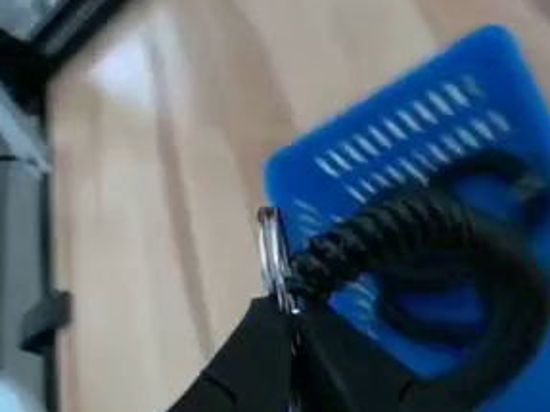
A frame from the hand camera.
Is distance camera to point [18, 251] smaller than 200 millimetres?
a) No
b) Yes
a
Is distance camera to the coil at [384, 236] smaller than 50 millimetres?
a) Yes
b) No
b
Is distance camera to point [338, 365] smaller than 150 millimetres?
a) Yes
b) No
a
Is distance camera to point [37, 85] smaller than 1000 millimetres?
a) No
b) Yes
b
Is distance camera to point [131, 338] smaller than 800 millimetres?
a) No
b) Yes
b
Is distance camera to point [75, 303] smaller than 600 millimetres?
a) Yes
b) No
a
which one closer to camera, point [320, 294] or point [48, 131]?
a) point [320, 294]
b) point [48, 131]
a
